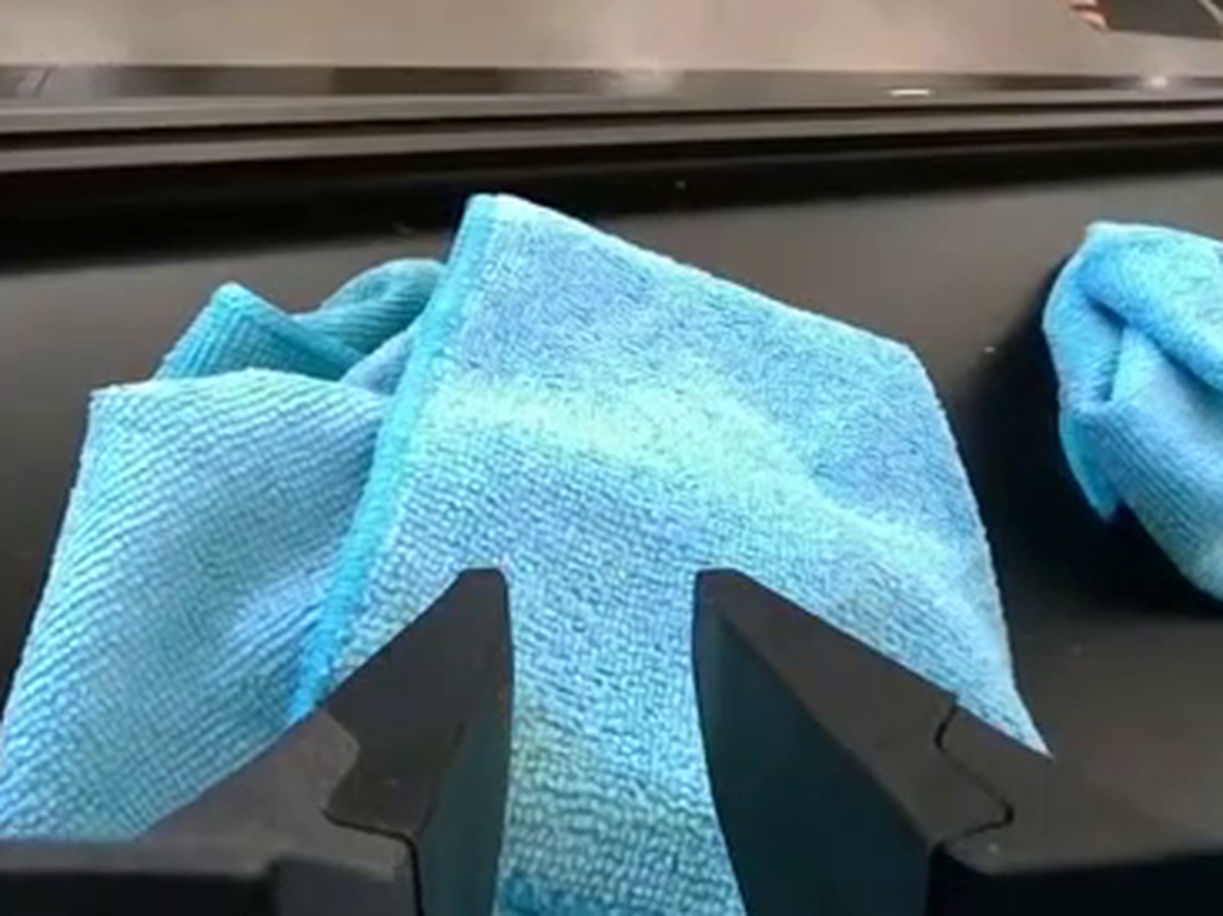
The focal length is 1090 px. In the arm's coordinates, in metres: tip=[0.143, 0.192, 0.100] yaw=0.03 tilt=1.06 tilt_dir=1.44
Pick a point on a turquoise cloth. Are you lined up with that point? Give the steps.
Turquoise cloth: at (599, 486)
Going straight down, the gripper lands at: (409, 906)
Offset right in the image ≈ 0.017 m
Offset up in the image ≈ 0.051 m
Image right, in the arm's axes = (cos(yaw), sin(yaw)) = (cos(0.03), sin(0.03)) = (1.000, 0.030)
Image up, in the arm's axes = (-sin(yaw), cos(yaw)) = (-0.030, 1.000)
Move = offset right × image right + offset up × image up = 0.017 × (1.000, 0.030) + 0.051 × (-0.030, 1.000) = (0.015, 0.052) m
New position = tip + move = (0.143, 0.192) + (0.015, 0.052) = (0.158, 0.244) m
Length of the move = √(0.015² + 0.052²) = 0.054 m
Lined up (within 0.02 m)? 0.054 ≥ 0.02, so no
